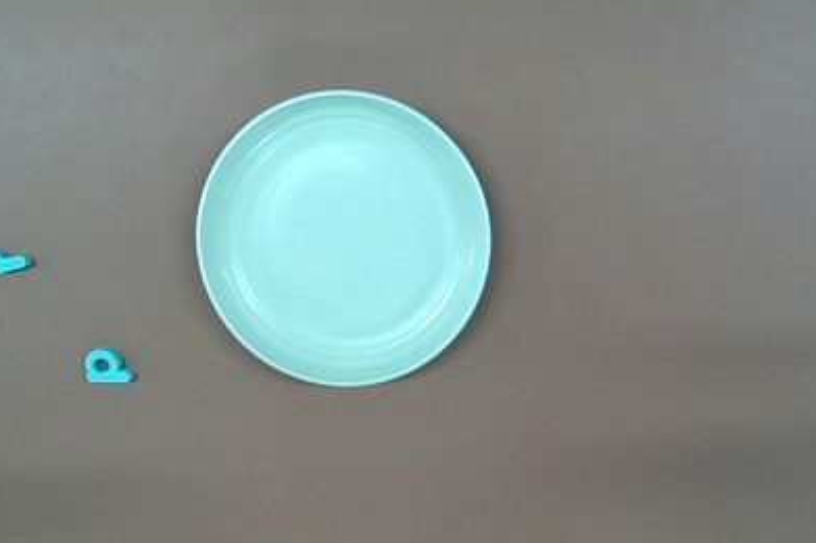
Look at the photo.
How much is the width of the round mint-green plate? Give it in centimetres.
19.6 centimetres wide.
